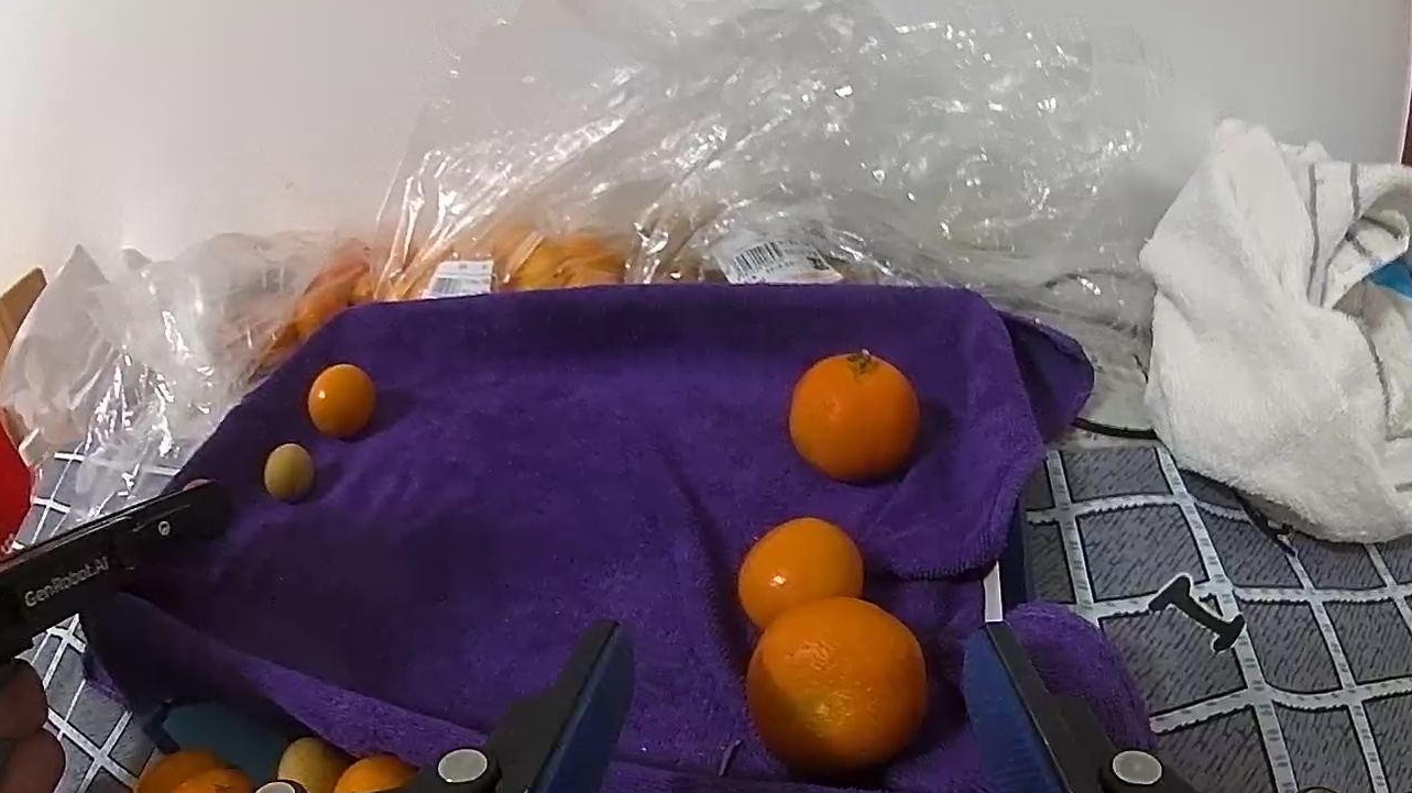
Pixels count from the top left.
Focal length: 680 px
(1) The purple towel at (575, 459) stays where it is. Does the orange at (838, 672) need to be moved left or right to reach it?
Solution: left
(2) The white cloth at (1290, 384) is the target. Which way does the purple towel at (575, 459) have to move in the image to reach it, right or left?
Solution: right
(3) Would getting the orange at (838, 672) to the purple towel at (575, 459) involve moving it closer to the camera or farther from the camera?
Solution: farther
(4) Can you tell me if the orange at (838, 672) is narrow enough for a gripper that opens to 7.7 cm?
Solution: Yes.
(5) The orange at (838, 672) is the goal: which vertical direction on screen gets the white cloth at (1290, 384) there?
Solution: down
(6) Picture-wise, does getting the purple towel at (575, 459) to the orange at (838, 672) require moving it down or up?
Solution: down
